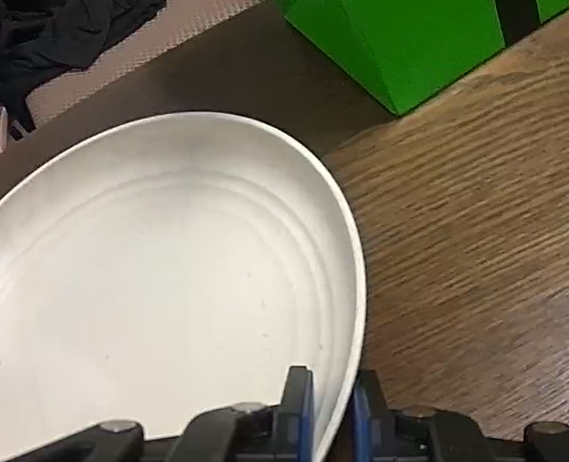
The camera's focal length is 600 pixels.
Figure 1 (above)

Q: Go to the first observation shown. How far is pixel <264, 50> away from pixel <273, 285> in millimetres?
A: 150
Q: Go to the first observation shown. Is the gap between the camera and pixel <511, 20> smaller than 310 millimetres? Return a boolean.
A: true
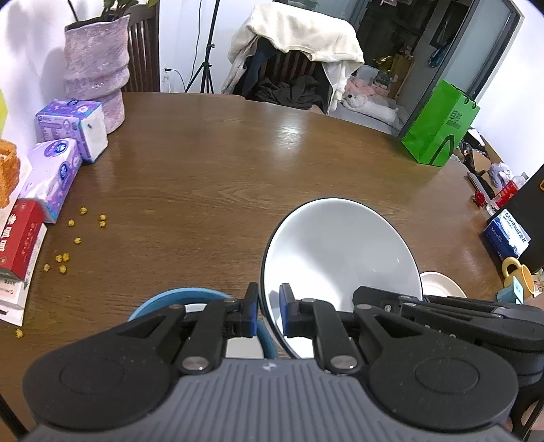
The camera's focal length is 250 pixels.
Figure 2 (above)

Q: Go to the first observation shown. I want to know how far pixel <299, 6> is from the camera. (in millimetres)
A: 258
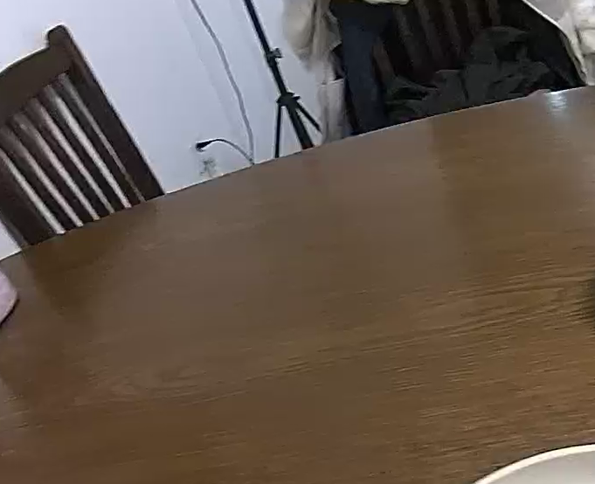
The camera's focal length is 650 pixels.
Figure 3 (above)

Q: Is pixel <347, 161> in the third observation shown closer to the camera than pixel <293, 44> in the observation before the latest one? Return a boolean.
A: true
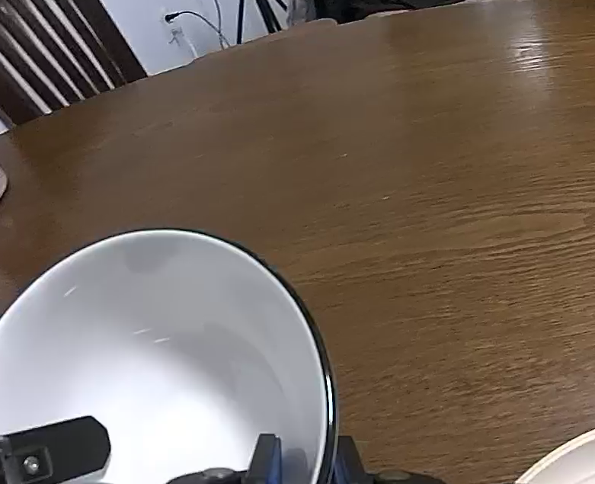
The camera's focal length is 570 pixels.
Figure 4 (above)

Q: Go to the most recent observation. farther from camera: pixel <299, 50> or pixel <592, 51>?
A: pixel <299, 50>
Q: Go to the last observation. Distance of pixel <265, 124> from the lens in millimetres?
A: 533
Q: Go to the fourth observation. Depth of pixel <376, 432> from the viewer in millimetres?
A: 306
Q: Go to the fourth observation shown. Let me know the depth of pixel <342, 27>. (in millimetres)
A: 624
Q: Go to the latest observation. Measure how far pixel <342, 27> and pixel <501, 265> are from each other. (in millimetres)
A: 386
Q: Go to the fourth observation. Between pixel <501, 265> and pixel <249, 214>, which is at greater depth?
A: pixel <249, 214>
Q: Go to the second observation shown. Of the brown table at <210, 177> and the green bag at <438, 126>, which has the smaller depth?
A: brown table
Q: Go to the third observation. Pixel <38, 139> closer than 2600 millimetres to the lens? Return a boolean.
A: true
